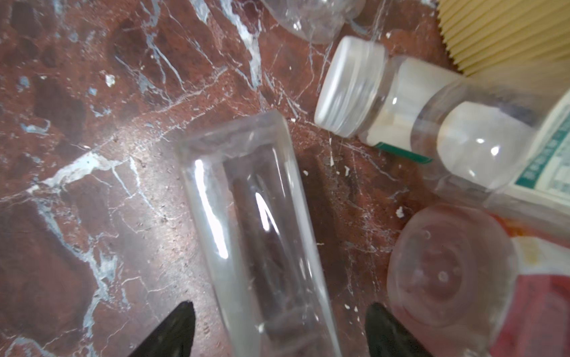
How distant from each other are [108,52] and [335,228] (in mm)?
165

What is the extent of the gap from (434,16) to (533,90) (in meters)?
0.079

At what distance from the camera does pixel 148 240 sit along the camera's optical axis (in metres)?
0.133

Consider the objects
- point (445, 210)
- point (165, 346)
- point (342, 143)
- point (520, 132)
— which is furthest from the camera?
point (342, 143)

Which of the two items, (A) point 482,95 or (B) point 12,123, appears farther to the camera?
(B) point 12,123

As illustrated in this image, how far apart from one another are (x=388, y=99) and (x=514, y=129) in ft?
0.157

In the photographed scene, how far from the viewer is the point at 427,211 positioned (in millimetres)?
127

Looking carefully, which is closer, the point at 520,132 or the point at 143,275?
the point at 520,132

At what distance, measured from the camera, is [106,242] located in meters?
0.131

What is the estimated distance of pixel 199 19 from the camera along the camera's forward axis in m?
0.131

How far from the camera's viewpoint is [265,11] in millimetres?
134

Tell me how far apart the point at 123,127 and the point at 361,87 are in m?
0.131

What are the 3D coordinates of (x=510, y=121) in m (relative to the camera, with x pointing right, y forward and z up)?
(0.088, 0.092, 0.021)

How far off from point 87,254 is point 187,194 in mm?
70

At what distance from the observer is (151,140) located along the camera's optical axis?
131mm

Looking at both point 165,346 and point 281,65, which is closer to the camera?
point 165,346

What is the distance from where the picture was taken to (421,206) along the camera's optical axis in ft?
0.477

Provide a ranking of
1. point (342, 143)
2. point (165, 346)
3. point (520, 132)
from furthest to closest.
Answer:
point (342, 143)
point (520, 132)
point (165, 346)

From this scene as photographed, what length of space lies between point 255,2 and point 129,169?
0.388 feet

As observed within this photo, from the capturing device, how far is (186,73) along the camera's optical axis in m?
0.132

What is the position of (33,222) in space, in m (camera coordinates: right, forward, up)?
(-0.149, 0.127, -0.025)

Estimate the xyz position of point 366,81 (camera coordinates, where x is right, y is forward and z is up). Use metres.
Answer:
(0.033, 0.093, 0.036)

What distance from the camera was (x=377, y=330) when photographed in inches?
3.22
